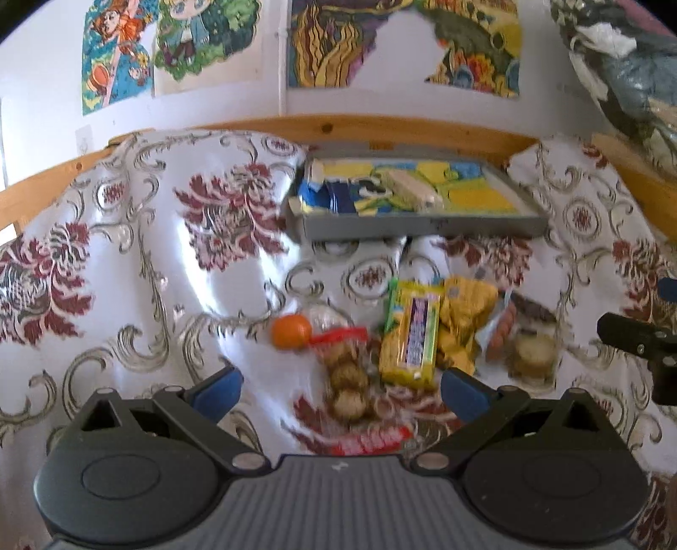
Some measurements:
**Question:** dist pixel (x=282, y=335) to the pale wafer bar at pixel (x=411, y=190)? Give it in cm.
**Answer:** 28.6 cm

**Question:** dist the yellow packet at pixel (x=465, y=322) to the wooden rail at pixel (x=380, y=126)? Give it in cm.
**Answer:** 43.1 cm

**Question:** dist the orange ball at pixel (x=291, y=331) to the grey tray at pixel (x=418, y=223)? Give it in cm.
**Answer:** 20.8 cm

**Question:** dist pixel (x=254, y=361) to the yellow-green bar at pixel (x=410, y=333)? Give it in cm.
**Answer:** 14.3 cm

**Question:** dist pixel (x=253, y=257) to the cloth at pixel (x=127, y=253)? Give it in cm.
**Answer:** 15.3 cm

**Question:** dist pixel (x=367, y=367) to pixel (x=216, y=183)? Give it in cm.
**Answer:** 31.2 cm

